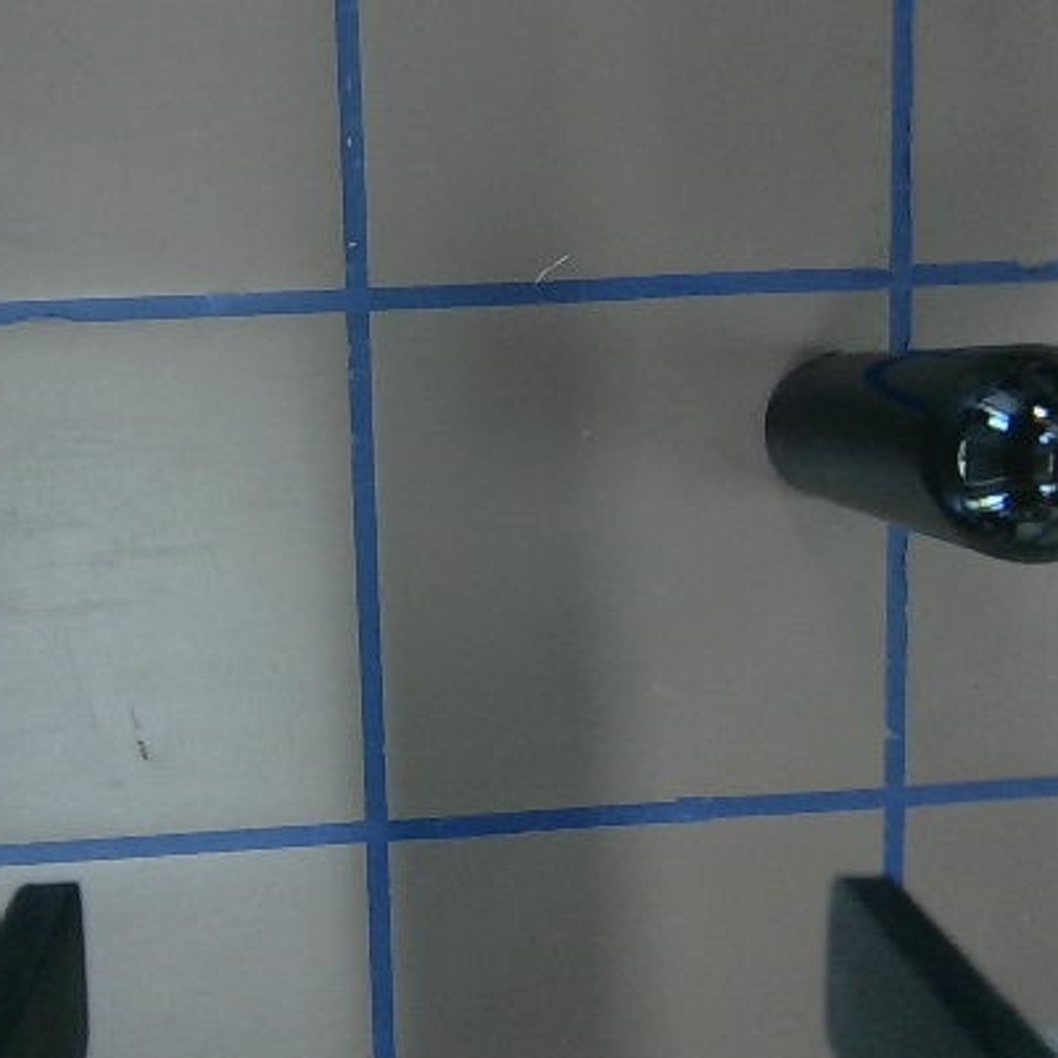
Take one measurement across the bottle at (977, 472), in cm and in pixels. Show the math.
Real size ≈ 6.6 cm
Endpoints: (977, 349), (977, 550)
Apparent size = 550 - 349 = 201 px
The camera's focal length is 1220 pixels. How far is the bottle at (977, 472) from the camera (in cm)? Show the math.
Depth = focal length · real size / apparent size = 1220 · 6.6 / 201 = 40.1 cm
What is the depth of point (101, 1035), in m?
0.553
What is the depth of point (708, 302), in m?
0.534
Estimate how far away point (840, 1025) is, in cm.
14.2
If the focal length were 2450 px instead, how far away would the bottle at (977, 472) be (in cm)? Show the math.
Depth = focal length · real size / apparent size = 2450 · 6.6 / 201 = 80.4 cm
